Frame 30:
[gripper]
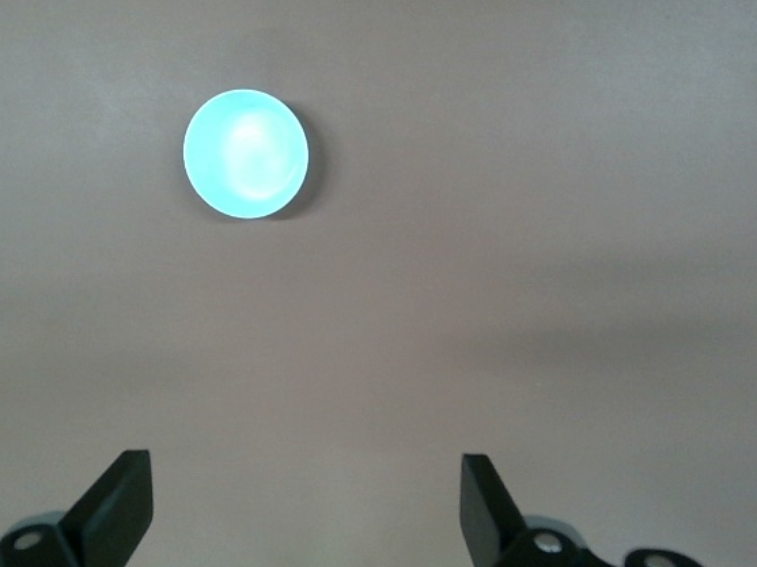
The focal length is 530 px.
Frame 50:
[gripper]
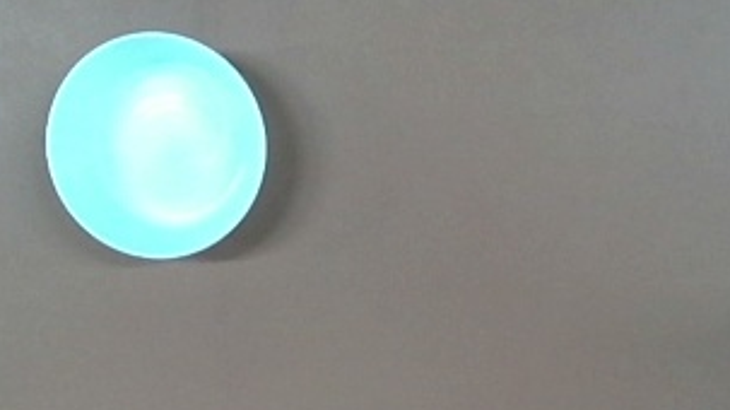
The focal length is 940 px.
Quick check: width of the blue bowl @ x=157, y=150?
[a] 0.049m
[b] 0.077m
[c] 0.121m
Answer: c
